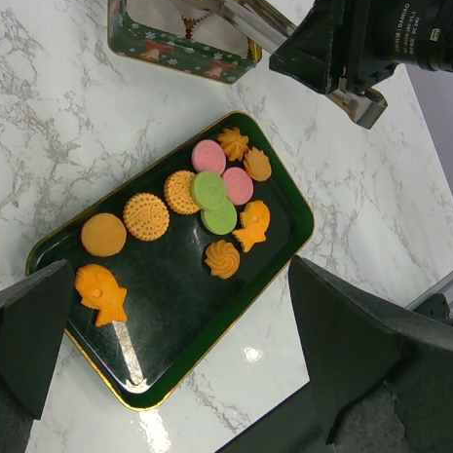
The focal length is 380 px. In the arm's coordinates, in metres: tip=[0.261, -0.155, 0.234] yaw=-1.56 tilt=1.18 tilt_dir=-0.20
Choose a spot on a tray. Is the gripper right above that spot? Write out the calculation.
Tray: pixel (169, 318)
Going straight down, the gripper lands at: (68, 297)
Gap right in the picture: about 0.100 m
Gap up in the picture: about -0.018 m
Picture right, in the arm's axes = (cos(yaw), sin(yaw)) = (cos(-1.56), sin(-1.56)) = (0.011, -1.000)
Picture up, in the arm's axes = (-sin(yaw), cos(yaw)) = (1.000, 0.011)
Move = gap right * picture right + gap up * picture up = 0.100 * (0.011, -1.000) + (-0.018) * (1.000, 0.011) = (-0.017, -0.100) m
New position = tip + move = (0.261, -0.155) + (-0.017, -0.100) = (0.244, -0.255) m
Length of the move = sqrt((-0.017)^2 + (-0.100)^2) = 0.101 m
Lined up (within 0.02 m)? 0.101 >= 0.02, so no
